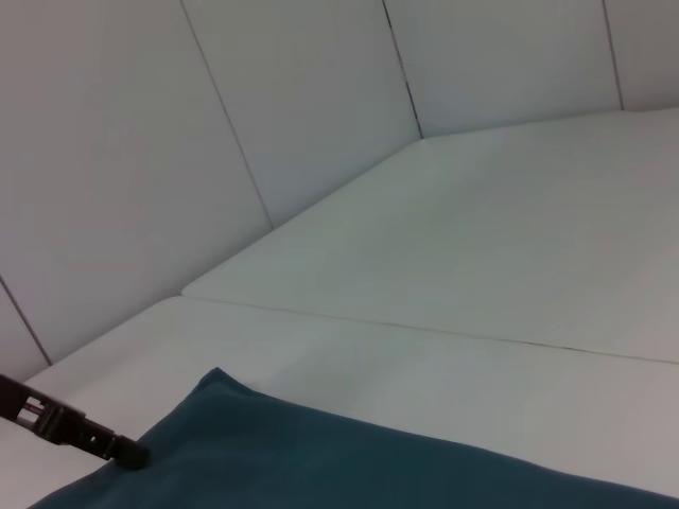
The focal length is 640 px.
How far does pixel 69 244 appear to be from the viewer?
33.55 inches

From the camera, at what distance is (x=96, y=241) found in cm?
87.5

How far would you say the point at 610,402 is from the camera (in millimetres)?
398

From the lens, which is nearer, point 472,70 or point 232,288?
point 232,288

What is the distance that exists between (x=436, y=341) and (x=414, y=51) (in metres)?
0.838

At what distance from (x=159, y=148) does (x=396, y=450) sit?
0.654 metres

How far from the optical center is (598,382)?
1.376ft

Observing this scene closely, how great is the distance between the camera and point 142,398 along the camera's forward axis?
2.122ft

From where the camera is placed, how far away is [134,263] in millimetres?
913

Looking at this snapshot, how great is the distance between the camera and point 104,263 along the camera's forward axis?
0.884m

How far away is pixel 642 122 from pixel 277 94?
21.97 inches

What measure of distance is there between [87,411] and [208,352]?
132 millimetres

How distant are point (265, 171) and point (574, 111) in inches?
20.18

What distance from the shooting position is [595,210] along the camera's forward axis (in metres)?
0.677

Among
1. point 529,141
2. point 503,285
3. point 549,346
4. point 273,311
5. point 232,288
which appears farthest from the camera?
point 529,141

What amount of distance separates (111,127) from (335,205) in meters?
0.368

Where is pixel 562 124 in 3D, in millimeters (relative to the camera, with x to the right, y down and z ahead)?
(350, -216, 1045)

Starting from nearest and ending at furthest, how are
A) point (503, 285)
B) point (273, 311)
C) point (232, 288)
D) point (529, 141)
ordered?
1. point (503, 285)
2. point (273, 311)
3. point (232, 288)
4. point (529, 141)

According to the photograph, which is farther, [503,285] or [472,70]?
[472,70]

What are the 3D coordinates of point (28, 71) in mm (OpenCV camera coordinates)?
(-395, -233, 808)

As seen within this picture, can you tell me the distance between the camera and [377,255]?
2.568 ft

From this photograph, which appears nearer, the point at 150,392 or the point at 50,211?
the point at 150,392

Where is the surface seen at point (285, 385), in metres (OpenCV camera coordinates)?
(-0.052, 0.111, 0.560)
